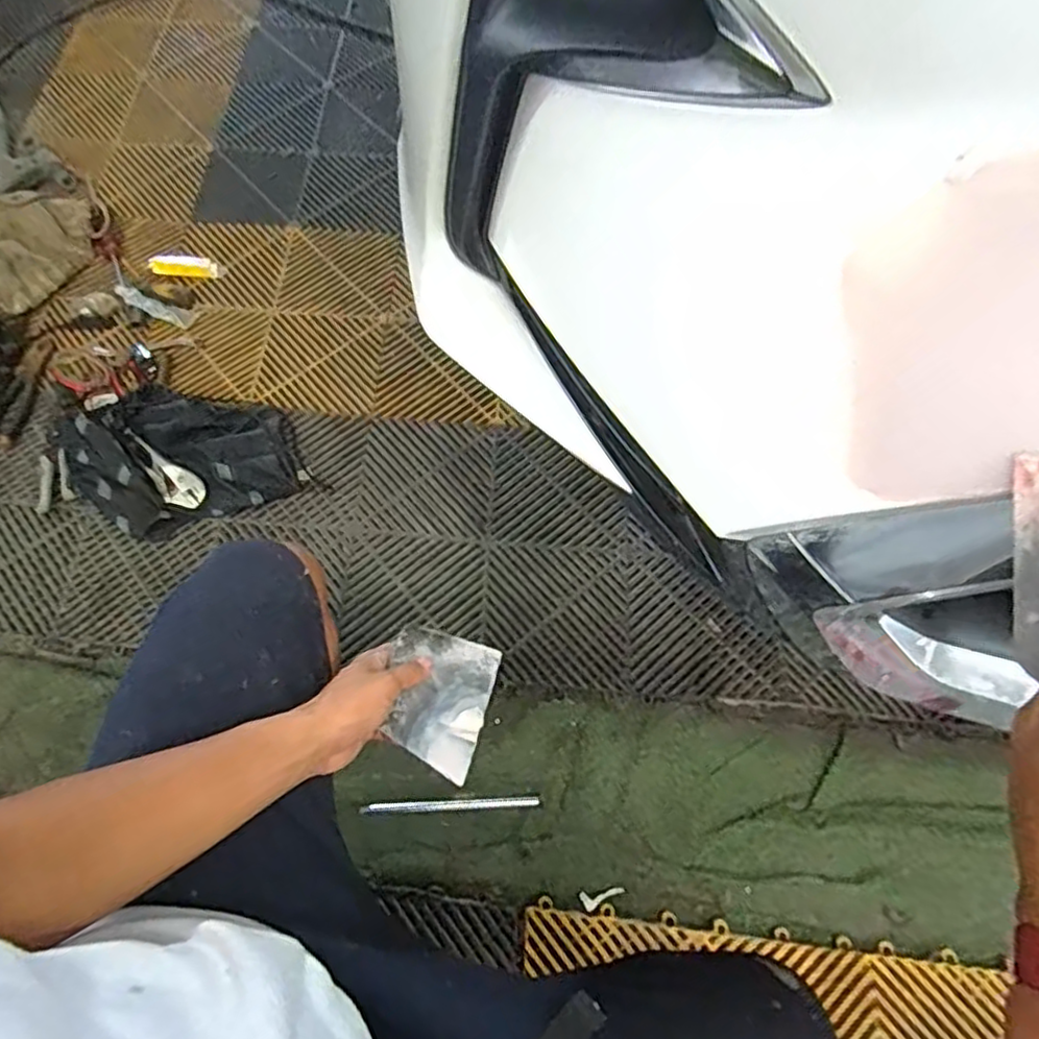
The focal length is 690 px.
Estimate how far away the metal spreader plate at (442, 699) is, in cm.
62.8
